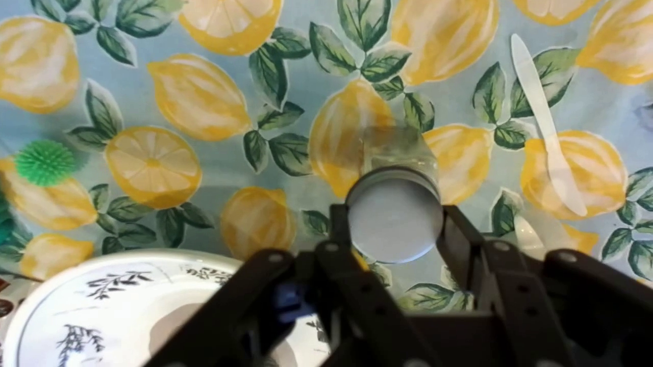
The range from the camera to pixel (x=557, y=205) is 12 in.
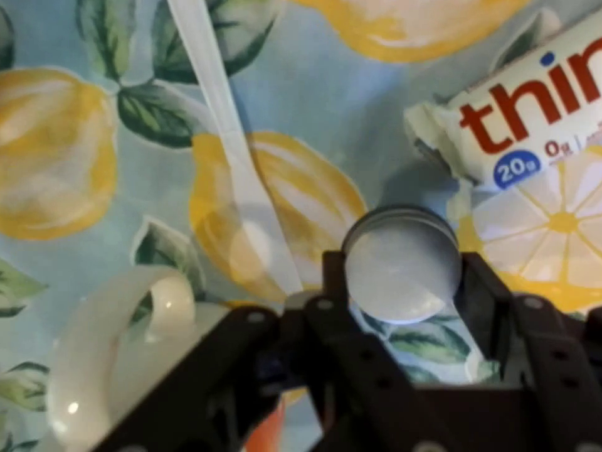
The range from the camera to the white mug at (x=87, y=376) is 5 in.
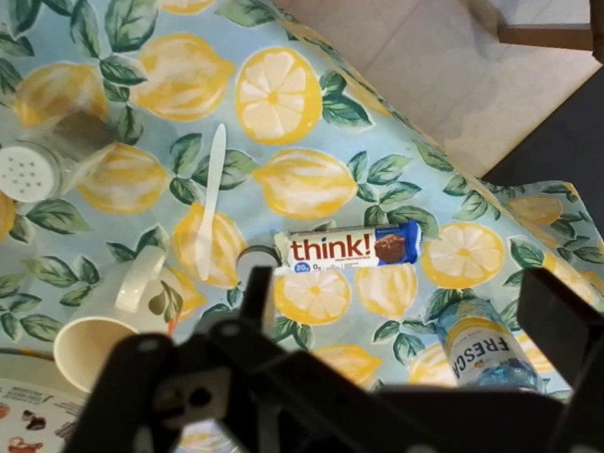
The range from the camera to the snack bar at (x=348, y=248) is 17 in.
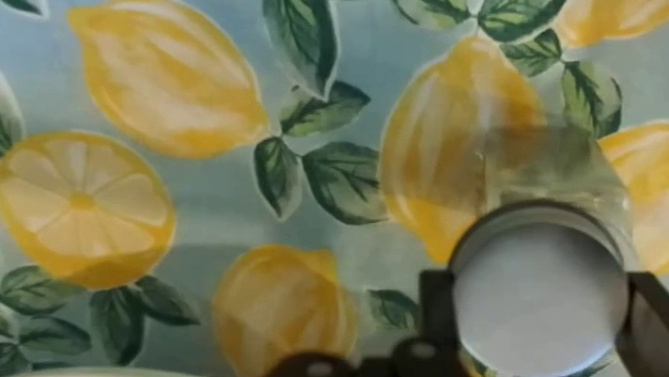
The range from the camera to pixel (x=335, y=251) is 12 in.
